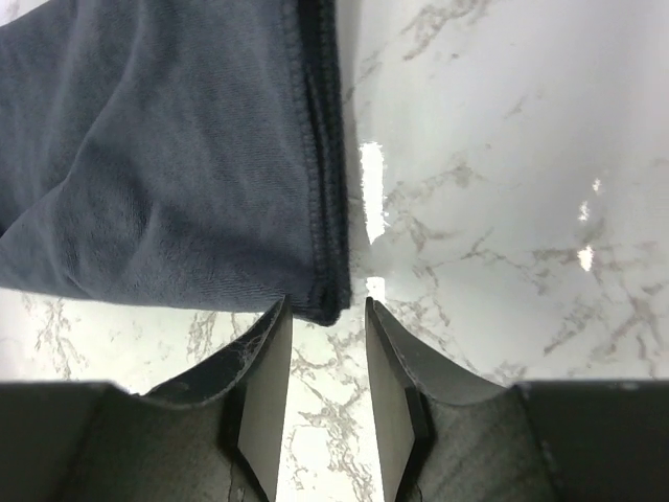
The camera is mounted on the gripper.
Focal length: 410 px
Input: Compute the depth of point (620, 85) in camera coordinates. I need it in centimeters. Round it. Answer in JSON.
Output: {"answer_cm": 12}
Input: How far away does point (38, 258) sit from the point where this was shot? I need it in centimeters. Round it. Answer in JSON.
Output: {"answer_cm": 24}
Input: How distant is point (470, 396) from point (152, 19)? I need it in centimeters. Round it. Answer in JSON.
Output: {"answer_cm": 20}
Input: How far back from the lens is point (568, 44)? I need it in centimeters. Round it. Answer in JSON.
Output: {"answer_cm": 13}
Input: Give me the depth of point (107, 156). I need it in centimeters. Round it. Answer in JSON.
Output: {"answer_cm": 21}
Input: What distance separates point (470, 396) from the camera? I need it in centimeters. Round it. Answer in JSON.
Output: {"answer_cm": 7}
